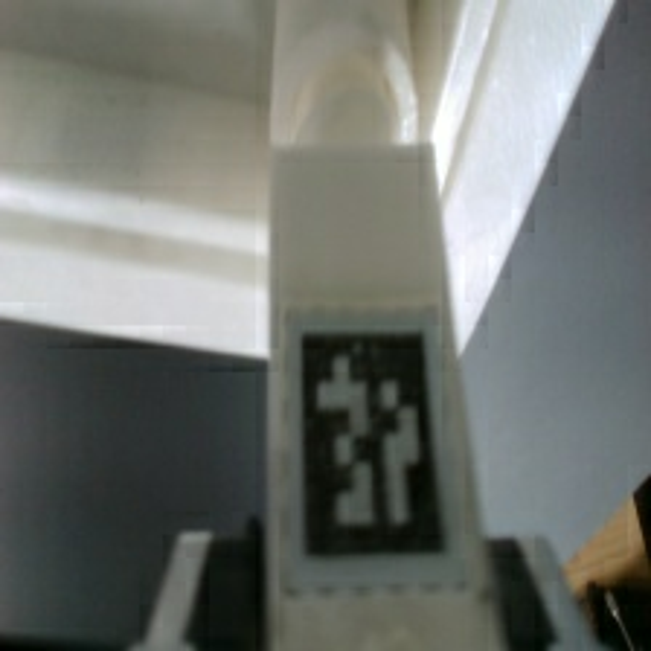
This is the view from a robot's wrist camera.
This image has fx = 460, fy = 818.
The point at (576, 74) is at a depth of 10 centimeters.
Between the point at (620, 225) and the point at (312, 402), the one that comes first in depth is the point at (312, 402).
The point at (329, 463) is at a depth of 7 centimeters.
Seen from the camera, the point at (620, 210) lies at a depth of 16 centimeters.
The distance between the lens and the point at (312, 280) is 7 centimeters.
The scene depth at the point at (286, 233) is 7 centimeters.
